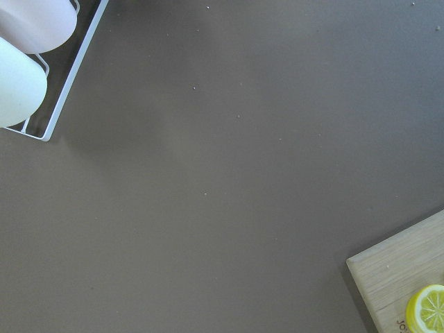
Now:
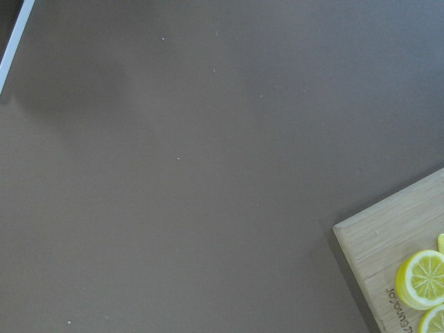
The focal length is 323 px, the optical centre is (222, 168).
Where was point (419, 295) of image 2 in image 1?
[428, 328]
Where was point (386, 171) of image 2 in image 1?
[395, 209]
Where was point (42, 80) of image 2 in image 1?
[88, 123]
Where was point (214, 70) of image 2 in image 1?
[238, 116]
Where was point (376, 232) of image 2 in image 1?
[386, 266]
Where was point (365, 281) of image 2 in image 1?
[377, 312]
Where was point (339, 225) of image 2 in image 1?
[352, 259]
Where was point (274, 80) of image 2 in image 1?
[292, 125]
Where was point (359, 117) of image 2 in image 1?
[370, 159]
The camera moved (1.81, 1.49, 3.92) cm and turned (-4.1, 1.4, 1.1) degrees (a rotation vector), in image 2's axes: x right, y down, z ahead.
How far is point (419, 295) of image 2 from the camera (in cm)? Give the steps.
Match in image 1: (428, 328)
Lens distortion: small
Corrected for the turn = (428, 328) rotated by (4.1, -1.4, -1.1) degrees = (414, 294)
Parallax in x = 414 − 419 = -5 px, too small to triangulate
Depth ≈ 34.0 cm
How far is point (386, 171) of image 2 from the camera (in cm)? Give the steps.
Match in image 1: (395, 209)
Lens distortion: small
Corrected for the turn = (395, 209) rotated by (4.1, -1.4, -1.1) degrees = (384, 182)
Parallax in y = 182 − 171 = 11 px
Pixels from centre = 182 − 168 = 14 px
Depth = (focal length × move down − pixels from centre × move ahead) ÷ parallax = (323 × 1.49 − 14 × 3.92) ÷ 11 = (481.27 − 54.88) ÷ 11 = 426.39 ÷ 11 = 38.8 cm
